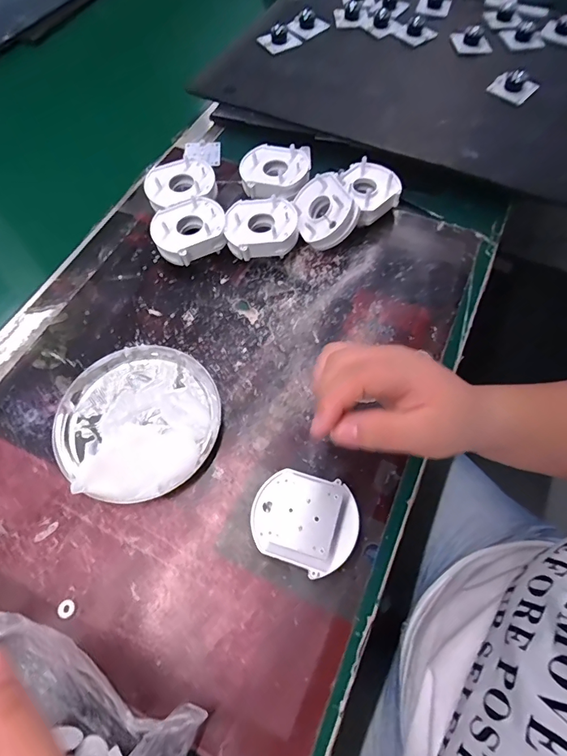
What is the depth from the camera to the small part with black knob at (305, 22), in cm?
54.4
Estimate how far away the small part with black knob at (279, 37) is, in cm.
52.4
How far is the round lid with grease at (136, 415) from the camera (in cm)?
32.6
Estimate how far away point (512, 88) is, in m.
0.458
